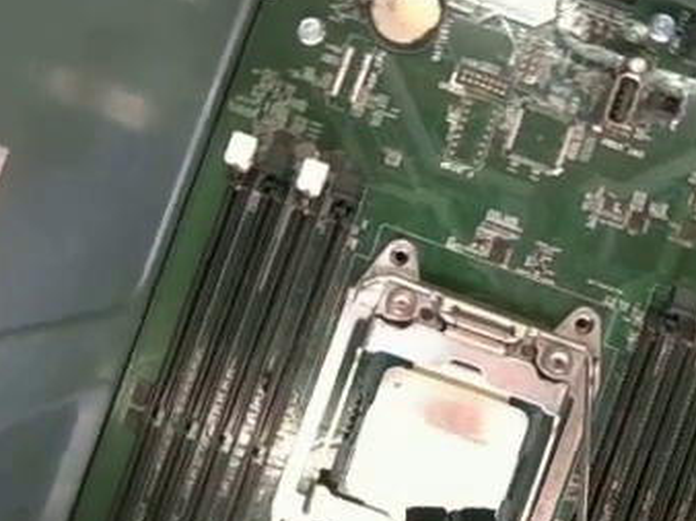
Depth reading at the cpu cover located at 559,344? 22.5 cm.
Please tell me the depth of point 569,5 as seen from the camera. 22.9 cm.
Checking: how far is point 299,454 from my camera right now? 23.5 cm.
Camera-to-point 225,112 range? 23.6 cm.
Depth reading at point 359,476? 22.8 cm.
